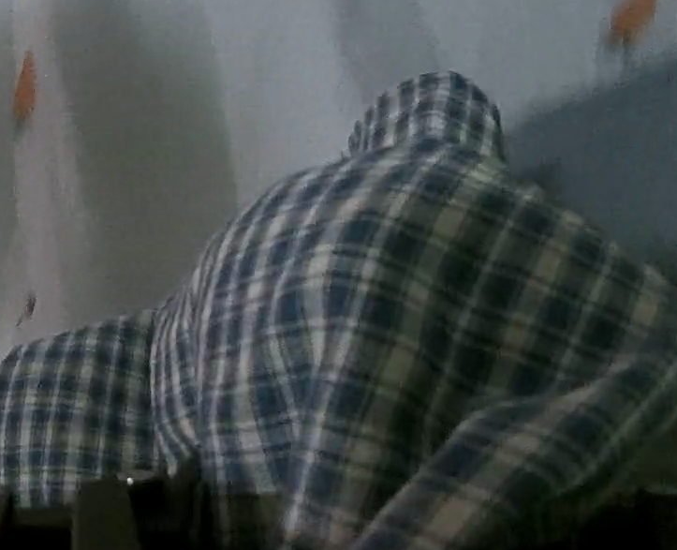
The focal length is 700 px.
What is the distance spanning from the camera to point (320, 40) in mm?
384

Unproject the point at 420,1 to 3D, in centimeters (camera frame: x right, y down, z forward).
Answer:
(4.6, -15.2, 36.4)

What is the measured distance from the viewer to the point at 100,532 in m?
0.077

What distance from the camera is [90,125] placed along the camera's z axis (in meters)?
0.454

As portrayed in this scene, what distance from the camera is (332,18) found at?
37.6 cm

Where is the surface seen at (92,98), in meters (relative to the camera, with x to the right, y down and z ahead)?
(-0.168, -0.120, 0.445)

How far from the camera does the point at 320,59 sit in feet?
1.278

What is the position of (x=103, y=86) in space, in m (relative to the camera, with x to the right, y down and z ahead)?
(-0.157, -0.127, 0.438)

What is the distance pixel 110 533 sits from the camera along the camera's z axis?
77 mm

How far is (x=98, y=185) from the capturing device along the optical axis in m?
0.469

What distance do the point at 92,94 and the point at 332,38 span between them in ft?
0.580

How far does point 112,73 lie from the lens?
0.431 metres

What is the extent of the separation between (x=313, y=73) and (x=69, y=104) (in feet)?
0.603

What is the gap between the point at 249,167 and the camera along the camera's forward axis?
0.432 meters
